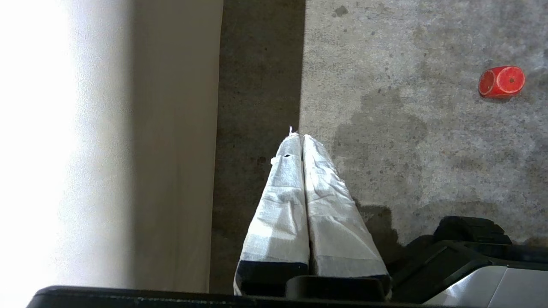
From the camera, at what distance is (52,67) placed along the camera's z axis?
131 millimetres

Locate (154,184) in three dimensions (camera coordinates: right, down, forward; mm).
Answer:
(-82, 17, 189)

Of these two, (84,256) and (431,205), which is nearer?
(84,256)

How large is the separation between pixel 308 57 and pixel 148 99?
1.428ft

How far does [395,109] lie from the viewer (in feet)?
1.80

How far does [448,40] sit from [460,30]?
2.9 centimetres

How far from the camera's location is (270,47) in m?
0.55

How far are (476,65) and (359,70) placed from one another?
22.6 centimetres

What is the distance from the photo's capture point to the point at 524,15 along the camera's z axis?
529 mm

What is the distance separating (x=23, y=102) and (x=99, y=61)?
3.9cm

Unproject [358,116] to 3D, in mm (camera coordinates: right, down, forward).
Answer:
(166, -87, 553)

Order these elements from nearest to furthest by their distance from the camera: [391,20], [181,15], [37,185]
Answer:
[37,185] → [181,15] → [391,20]

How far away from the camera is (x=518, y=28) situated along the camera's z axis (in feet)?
1.74

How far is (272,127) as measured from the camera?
0.56 metres

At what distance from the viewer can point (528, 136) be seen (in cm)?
54.3

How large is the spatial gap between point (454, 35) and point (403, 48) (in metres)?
0.10

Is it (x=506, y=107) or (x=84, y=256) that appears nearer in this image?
(x=84, y=256)

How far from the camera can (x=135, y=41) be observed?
0.15 m

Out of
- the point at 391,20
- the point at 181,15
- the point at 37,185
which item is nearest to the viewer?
the point at 37,185

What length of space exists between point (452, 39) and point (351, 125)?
0.25 meters

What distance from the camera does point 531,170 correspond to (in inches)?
21.53

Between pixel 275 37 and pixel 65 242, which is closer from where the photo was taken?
pixel 65 242

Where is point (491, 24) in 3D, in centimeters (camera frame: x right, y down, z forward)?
(41.7, -26.2, 53.2)
